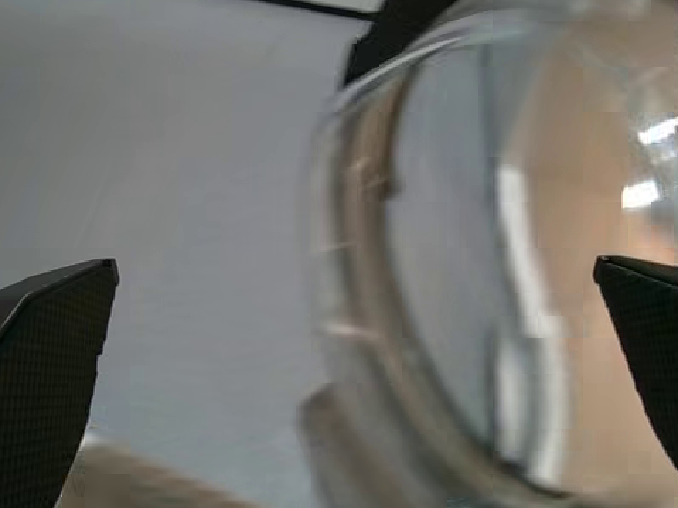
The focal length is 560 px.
what is distance of the spot at (21, 343) to the camera
(1) 12 centimetres
(2) 7 centimetres
(3) 4 centimetres
=> 2
What's nearer the camera in this picture, the spot at (6, 437) or the spot at (549, 137)?
(1) the spot at (6, 437)
(2) the spot at (549, 137)
=> 1
i need the depth for the spot at (674, 377)
(1) 9 centimetres
(2) 15 centimetres
=> 1
camera to the spot at (31, 375) distance pls
(1) 3 centimetres
(2) 4 centimetres
(3) 2 centimetres
(4) 8 centimetres
=> 4
Please tell me the depth of the spot at (65, 437) as seen from the camera.
(1) 6 centimetres
(2) 8 centimetres
=> 2
What's the depth to the spot at (521, 116)?
(1) 100 centimetres
(2) 26 centimetres
(3) 51 centimetres
=> 2
Checking: how far is the spot at (6, 437) from the spot at (674, 377)?
(1) 10 centimetres
(2) 5 centimetres
=> 1
